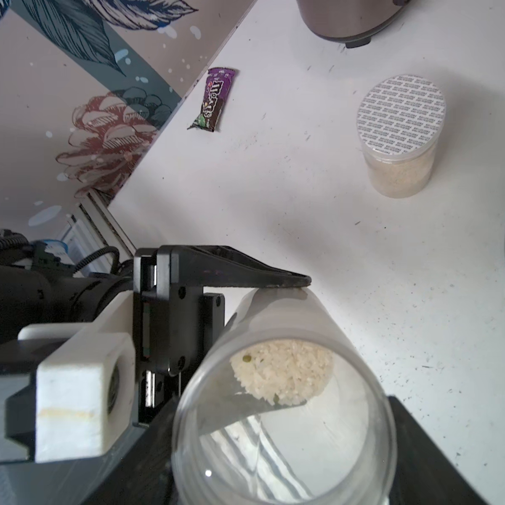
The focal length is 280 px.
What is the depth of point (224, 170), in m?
0.51
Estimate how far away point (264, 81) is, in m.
0.51
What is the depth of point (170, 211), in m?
0.53
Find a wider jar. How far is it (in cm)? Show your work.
Location: (400, 135)
Endpoints: (356, 123), (435, 144)
Apparent size = sqrt((435 - 356)^2 + (144 - 123)^2) = 82 px
Physical size ≈ 8.1 cm
Depth = focal length * physical size / apparent size = 280 * 8.1 / 82 = 27.7 cm
